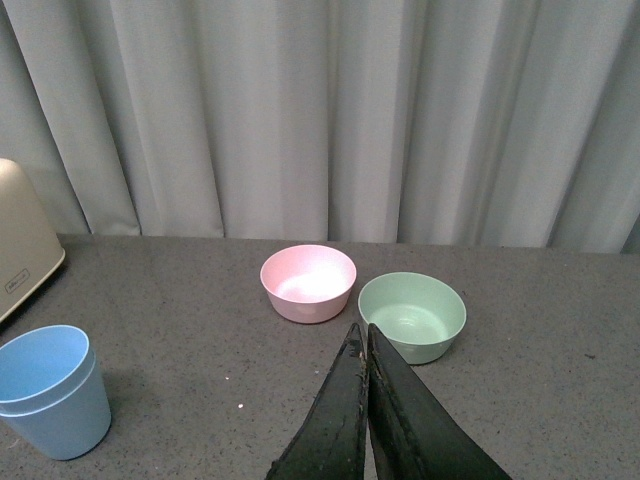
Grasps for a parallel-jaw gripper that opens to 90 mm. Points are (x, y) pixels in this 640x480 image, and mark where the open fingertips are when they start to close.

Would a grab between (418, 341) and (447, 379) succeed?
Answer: Yes

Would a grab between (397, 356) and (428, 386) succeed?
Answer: No

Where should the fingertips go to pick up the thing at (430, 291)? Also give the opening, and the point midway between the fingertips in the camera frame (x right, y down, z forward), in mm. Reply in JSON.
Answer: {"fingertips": [[427, 328], [472, 312]], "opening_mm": 67, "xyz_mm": [152, 89, 467]}

